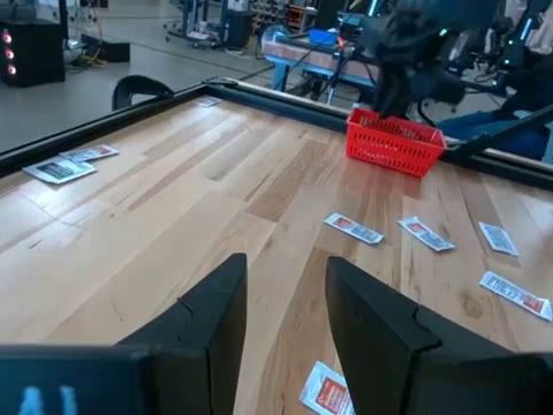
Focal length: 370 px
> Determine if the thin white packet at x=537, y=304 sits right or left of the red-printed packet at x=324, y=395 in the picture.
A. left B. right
B
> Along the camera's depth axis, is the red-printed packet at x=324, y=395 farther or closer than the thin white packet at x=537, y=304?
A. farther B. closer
B
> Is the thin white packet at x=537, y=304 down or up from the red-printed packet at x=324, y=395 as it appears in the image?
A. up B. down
A
